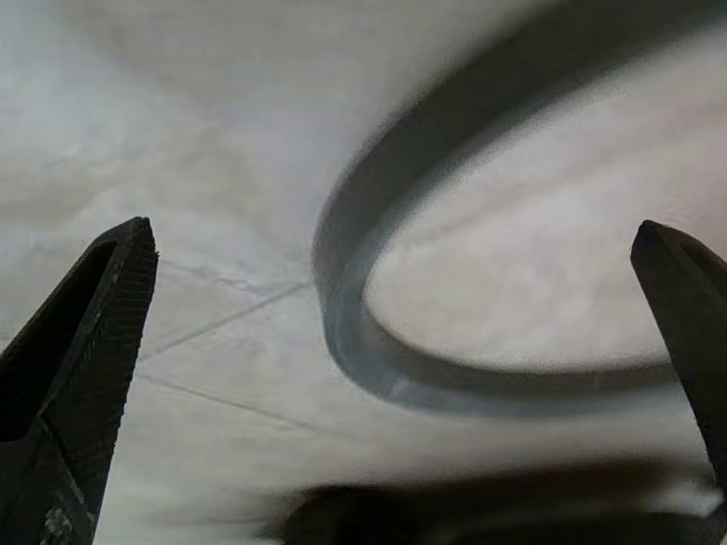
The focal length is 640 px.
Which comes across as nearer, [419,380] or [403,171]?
[403,171]

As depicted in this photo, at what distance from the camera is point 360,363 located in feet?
0.81

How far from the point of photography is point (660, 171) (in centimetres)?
17.8

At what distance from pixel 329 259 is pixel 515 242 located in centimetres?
5.9

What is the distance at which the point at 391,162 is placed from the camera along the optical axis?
16.0cm

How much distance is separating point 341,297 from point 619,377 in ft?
0.56

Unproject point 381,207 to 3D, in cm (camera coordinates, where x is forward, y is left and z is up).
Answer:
(16.8, -0.4, 1.7)

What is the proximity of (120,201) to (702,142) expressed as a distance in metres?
0.16

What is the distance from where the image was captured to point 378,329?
0.792 feet

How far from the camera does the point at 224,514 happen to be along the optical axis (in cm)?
50.4

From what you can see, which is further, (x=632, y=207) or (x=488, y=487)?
(x=488, y=487)

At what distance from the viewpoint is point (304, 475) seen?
0.42m

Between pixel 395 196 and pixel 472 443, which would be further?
pixel 472 443

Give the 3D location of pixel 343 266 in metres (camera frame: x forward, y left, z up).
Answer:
(0.189, 0.006, 0.002)

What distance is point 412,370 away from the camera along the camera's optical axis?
269mm

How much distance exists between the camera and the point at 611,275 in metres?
0.23

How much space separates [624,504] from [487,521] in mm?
111
